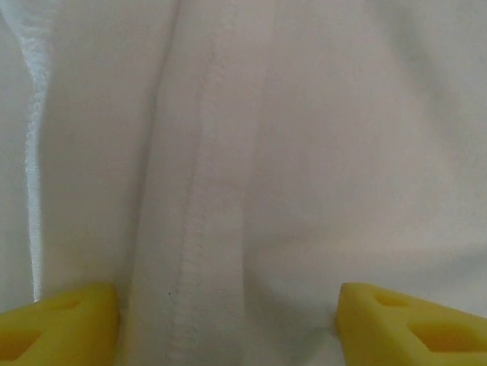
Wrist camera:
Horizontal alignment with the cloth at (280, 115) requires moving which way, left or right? right
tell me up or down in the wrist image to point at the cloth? up
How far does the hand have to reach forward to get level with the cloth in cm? 3.1 centimeters
